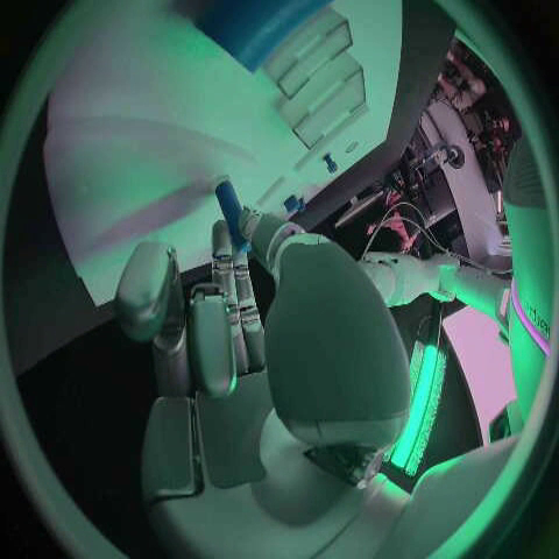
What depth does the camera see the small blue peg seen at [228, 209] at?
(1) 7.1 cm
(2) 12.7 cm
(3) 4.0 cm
2
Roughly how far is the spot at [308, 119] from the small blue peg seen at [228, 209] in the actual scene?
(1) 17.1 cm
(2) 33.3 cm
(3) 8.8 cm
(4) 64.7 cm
3
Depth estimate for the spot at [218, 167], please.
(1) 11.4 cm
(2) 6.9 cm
1
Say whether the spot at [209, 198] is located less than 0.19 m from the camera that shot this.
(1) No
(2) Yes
2
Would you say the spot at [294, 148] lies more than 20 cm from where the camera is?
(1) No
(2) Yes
1
